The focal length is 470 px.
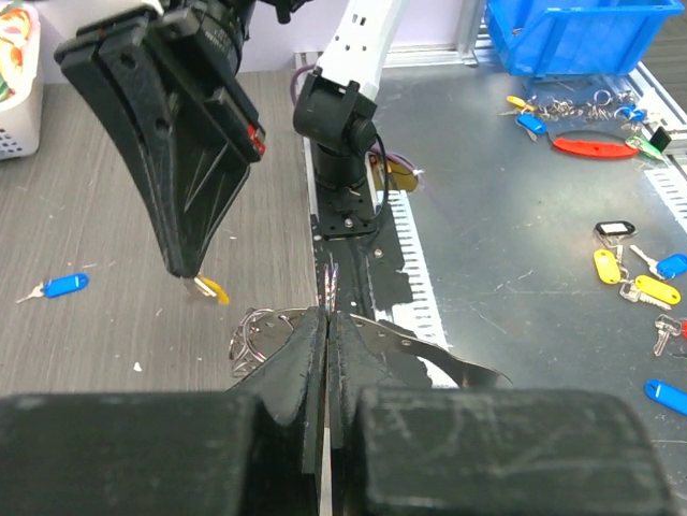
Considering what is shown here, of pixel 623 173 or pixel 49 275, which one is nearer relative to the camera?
pixel 49 275

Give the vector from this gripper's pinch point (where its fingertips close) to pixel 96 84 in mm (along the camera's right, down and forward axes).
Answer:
(-114, -103, 72)

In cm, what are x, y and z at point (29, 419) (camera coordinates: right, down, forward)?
(-2.3, 1.2, 3.3)

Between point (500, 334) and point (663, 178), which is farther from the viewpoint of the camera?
point (663, 178)

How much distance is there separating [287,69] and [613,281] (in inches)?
23.04

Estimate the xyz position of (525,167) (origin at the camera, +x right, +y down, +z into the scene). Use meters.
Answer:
(0.252, -0.126, 0.648)

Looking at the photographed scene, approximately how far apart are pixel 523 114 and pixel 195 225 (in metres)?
0.60

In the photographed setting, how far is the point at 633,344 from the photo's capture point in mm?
492

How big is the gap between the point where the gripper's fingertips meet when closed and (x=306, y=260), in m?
0.40

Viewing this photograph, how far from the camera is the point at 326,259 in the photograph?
0.55 meters

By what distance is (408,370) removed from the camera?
46.6 cm

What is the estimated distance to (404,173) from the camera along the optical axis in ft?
2.08

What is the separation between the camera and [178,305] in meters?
0.51

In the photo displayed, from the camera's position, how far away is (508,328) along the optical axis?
1.640 ft

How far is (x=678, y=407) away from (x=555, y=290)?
158mm

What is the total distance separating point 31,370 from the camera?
0.46m

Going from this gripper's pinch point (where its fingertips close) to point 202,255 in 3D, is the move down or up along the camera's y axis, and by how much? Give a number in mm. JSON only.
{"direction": "up", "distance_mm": 20}

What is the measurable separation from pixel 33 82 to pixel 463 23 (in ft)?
2.16

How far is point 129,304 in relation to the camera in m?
0.51

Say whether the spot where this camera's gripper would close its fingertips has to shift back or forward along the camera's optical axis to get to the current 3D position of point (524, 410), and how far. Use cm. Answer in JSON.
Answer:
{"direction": "back", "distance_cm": 11.5}

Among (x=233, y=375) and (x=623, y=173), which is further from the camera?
(x=623, y=173)

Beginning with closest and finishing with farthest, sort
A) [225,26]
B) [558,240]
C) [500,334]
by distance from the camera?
[225,26] < [500,334] < [558,240]

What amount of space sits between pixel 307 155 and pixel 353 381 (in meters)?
0.59

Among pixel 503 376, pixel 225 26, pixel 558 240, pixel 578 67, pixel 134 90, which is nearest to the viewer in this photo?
pixel 134 90

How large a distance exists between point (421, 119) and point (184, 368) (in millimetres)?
487

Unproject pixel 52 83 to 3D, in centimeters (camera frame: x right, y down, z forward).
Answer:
(-48.1, -28.8, 74.8)

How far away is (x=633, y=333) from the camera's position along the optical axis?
1.640 ft
